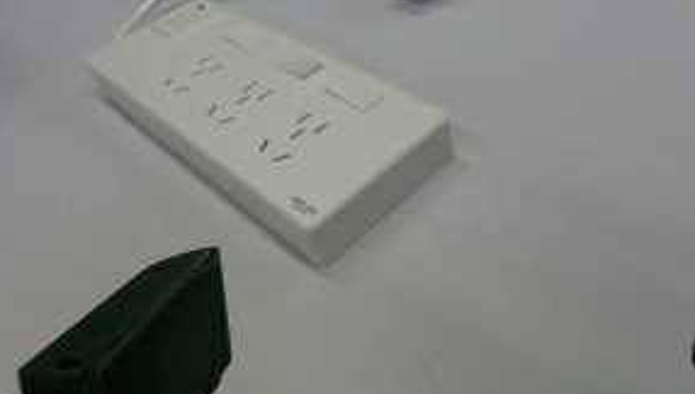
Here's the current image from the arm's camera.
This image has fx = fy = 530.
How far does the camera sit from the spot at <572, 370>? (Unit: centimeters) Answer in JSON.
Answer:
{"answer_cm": 16.9}
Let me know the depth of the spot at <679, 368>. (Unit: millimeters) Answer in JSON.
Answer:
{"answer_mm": 161}
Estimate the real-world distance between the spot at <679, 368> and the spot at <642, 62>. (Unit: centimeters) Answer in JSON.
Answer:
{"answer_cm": 17.8}
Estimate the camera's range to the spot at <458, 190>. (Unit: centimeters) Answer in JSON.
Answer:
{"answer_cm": 23.6}
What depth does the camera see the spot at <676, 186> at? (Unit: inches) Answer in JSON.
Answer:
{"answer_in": 8.4}
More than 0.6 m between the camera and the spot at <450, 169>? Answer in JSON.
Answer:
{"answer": false}
